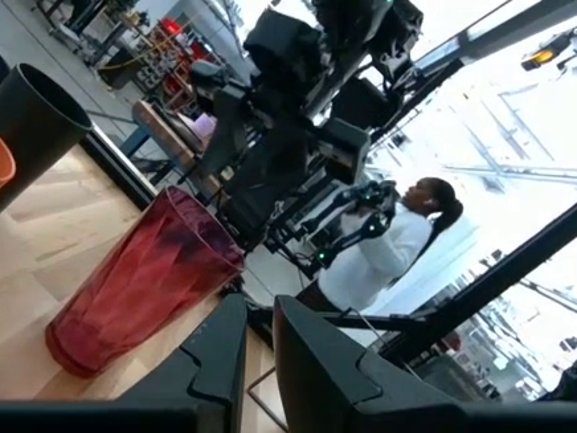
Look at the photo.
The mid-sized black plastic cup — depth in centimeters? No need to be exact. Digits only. 33
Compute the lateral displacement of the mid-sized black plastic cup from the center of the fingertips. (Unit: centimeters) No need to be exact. 16 to the left
